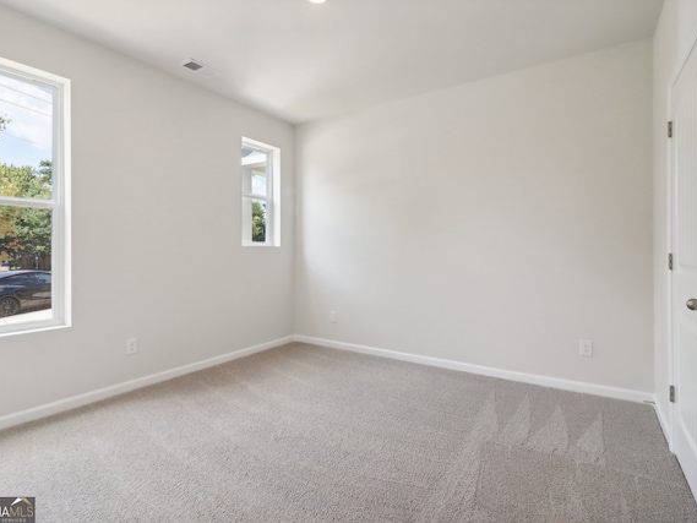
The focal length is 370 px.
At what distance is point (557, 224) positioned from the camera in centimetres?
301

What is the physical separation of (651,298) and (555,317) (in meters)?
0.64

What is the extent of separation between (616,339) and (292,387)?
2.57m

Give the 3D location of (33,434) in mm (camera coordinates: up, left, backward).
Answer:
(-1057, 1924, -2252)

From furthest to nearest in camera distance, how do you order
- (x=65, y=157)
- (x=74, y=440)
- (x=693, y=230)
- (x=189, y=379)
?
(x=189, y=379) > (x=65, y=157) > (x=74, y=440) > (x=693, y=230)

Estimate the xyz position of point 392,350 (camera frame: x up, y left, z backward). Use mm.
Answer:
(-948, -468, -3893)

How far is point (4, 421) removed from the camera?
2.32m

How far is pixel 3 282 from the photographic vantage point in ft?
7.99

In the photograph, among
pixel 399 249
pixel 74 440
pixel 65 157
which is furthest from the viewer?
pixel 399 249

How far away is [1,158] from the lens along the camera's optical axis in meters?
2.39

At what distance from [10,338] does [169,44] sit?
231 cm

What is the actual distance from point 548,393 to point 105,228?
367cm

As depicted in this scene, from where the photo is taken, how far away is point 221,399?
280 centimetres

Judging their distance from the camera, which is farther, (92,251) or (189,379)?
(189,379)

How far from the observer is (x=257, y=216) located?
428cm

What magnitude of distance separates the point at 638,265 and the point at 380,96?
2661 mm

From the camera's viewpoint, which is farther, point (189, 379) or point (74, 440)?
point (189, 379)

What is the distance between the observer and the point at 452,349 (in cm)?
353

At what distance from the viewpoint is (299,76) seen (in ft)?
10.7

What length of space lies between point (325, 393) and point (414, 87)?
2878 mm

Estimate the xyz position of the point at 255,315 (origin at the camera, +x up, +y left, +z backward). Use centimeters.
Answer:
(-60, 103, -409)

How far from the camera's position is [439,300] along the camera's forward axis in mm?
3590
